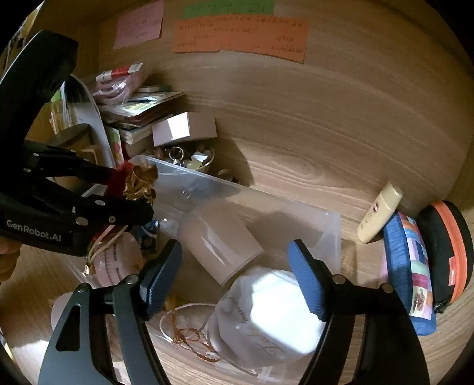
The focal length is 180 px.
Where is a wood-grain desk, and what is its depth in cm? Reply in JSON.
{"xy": [311, 165], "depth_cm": 24.9}
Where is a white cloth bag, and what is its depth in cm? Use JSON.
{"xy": [266, 314], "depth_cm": 10.2}
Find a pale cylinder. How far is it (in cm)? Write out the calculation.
Pixel: (219, 245)
Edge pixels: (194, 209), (243, 267)
Apparent span = sqrt((243 - 194)^2 + (267 - 209)^2) = 76 px
Real span ≈ 6.5 cm
Distance = focal length * real span / apparent span = 180 * 6.5 / 76 = 15.4 cm
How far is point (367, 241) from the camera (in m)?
0.224
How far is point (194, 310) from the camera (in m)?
0.143
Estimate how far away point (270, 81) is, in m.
0.204
